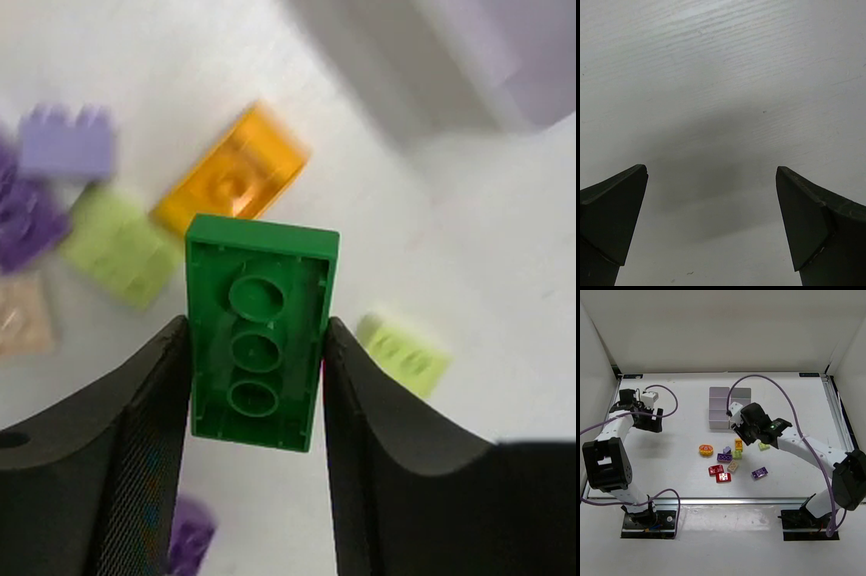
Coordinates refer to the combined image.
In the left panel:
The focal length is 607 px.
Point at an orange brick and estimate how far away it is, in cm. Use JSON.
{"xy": [234, 170], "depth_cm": 24.0}
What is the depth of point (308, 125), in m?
0.260
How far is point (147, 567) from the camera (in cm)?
9.9
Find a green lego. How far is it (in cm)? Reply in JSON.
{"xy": [260, 334], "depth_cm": 13.9}
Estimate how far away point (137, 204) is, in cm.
25.3
